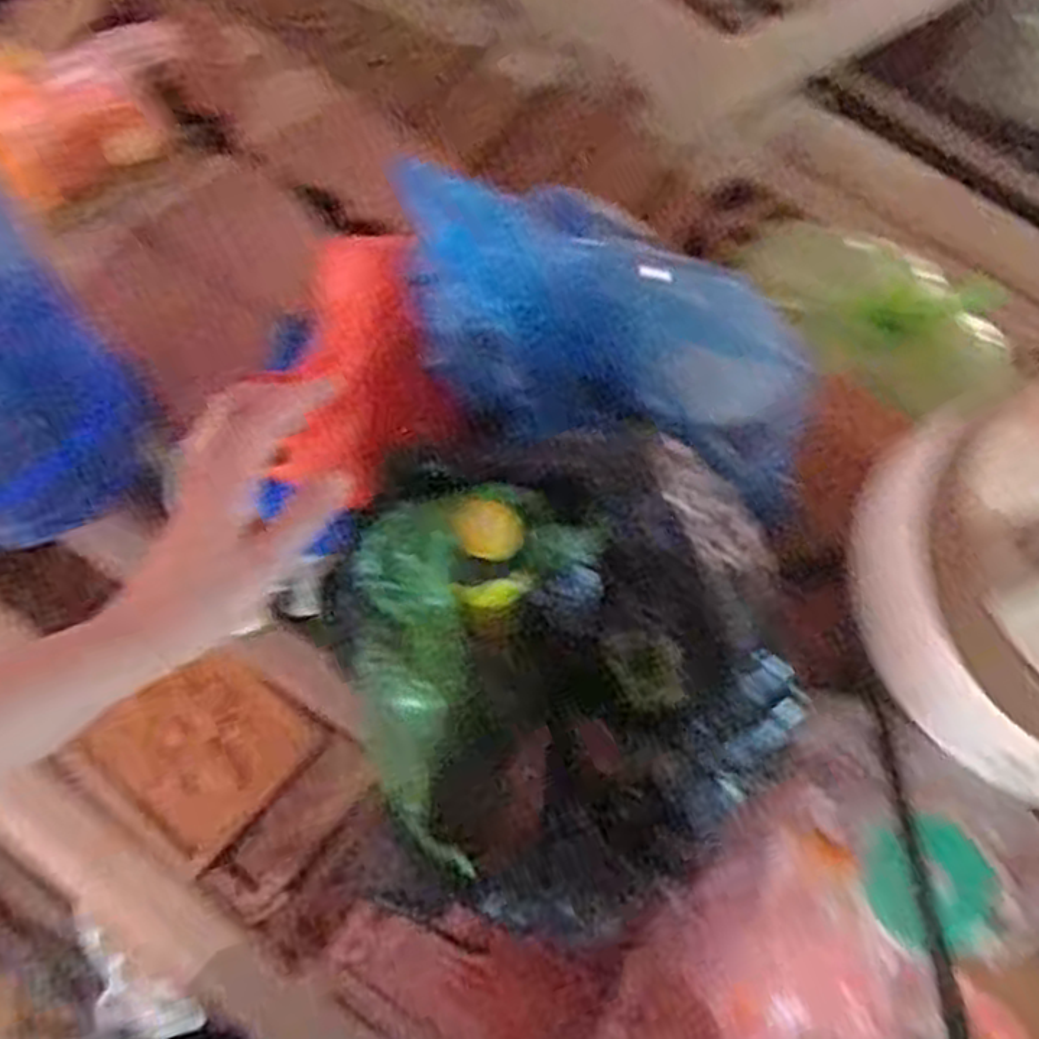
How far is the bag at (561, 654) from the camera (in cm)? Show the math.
Edge pixels: (561, 433), (561, 942)
Physical size ≈ 28.6 cm
Apparent size = 942 − 433 = 509 px
Focal length ≈ 1030 px
Depth = focal length × physical size / apparent size = 1030 × 28.6 / 509 = 57.9 cm
